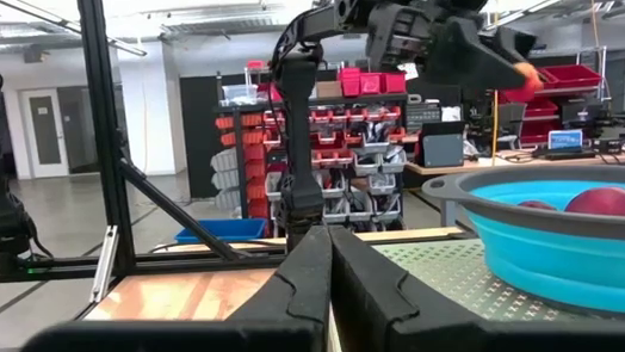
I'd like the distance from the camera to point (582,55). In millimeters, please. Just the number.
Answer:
5053
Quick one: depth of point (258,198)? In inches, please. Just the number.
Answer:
113.0
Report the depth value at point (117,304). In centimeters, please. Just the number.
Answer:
63.9
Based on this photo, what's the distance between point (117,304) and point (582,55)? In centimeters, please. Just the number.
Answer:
604.5
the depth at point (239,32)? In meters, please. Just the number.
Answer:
5.096
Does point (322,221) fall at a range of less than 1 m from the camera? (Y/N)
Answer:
Y
